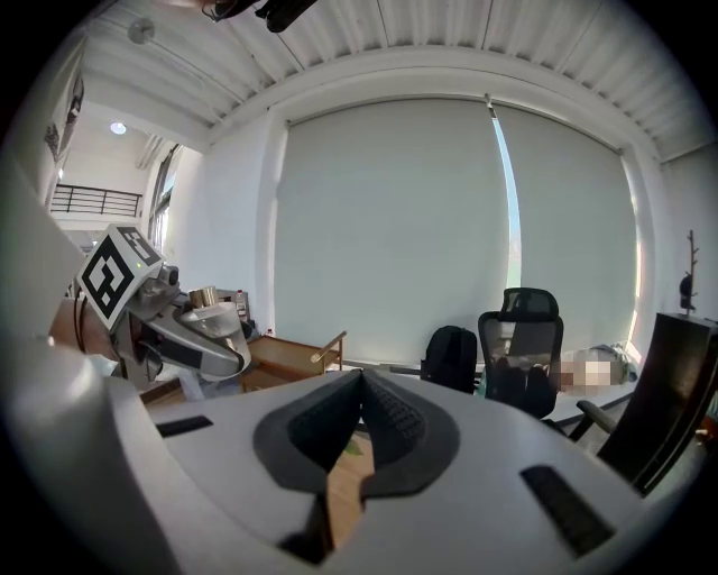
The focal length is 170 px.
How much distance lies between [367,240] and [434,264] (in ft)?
1.57

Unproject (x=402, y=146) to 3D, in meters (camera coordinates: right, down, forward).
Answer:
(0.300, -1.037, 1.022)

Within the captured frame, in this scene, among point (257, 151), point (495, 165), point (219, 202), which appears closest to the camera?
point (495, 165)

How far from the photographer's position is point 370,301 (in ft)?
3.85

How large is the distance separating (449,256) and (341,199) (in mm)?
858

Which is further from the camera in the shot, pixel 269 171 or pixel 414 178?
pixel 269 171

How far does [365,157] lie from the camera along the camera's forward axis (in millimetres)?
1096

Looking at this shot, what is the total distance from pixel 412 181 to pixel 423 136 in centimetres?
41.0

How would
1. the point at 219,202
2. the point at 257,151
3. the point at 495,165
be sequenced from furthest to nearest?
the point at 219,202, the point at 257,151, the point at 495,165

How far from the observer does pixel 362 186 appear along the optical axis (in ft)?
3.67

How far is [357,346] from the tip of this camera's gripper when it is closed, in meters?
1.18

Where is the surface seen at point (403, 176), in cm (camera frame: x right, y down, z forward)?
(29.2, -77.2, 104.6)

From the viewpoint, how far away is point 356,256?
1.17 metres

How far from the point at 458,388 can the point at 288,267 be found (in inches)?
59.03

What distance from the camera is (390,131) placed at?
102.7 centimetres

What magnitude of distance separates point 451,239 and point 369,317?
0.77 m

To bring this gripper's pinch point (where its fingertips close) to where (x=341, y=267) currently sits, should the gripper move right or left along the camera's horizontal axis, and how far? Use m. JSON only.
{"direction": "left", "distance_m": 0.134}

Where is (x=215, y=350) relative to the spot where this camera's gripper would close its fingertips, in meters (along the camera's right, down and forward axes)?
(-0.126, 0.005, 0.016)

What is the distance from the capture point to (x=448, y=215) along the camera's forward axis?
1004mm

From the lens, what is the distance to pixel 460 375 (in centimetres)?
89.2

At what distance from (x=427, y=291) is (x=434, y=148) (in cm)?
103.6

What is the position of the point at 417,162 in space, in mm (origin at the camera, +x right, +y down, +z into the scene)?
(399, -886, 1011)

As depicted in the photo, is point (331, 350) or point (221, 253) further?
point (221, 253)

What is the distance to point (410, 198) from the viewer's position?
3.451ft

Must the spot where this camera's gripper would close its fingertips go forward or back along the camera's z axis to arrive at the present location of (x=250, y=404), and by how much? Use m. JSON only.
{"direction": "back", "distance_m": 0.055}

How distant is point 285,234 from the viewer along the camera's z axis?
129.4 cm
